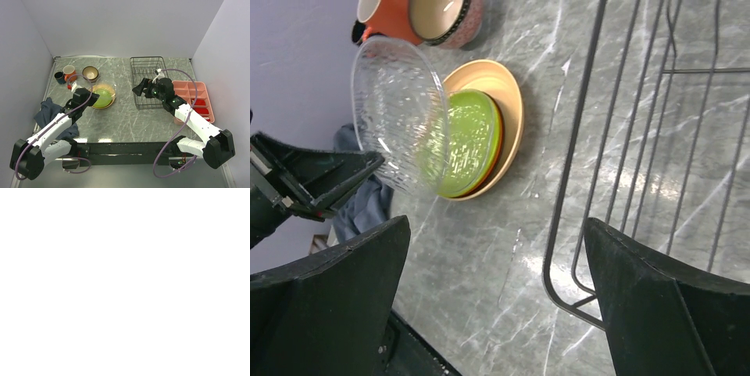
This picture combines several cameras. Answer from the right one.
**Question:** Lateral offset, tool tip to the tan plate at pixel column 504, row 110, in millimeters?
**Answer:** right: 1 millimeter

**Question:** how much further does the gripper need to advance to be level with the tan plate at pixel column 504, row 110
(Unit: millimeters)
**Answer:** 253 millimeters

